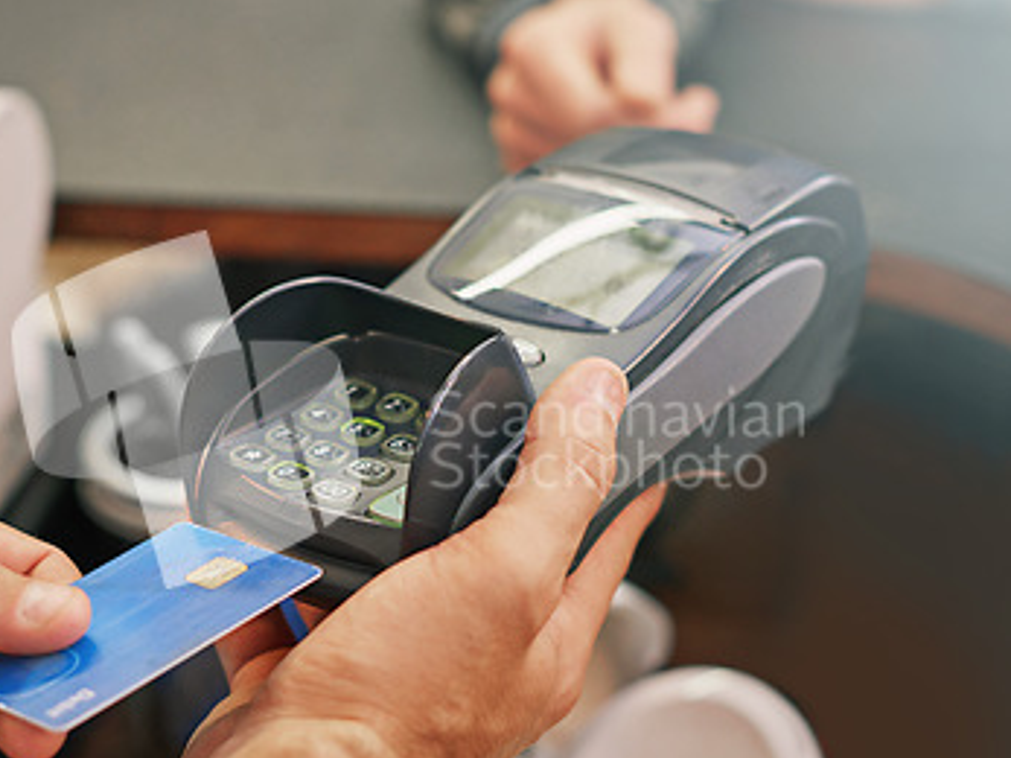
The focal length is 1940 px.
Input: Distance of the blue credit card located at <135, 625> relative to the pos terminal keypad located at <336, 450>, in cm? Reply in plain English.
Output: The estimated distance from the blue credit card located at <135, 625> to the pos terminal keypad located at <336, 450> is 6.6 cm.
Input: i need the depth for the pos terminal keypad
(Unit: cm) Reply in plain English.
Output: The pos terminal keypad lies at roughly 46.0 cm from the camera.
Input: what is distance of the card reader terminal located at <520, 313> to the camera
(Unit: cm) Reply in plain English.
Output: The card reader terminal located at <520, 313> lies at roughly 47.3 cm from the camera.
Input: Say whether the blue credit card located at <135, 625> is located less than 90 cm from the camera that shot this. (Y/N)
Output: Y
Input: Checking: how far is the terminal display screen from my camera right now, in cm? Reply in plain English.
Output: The estimated depth of the terminal display screen from the camera is 48.2 cm.
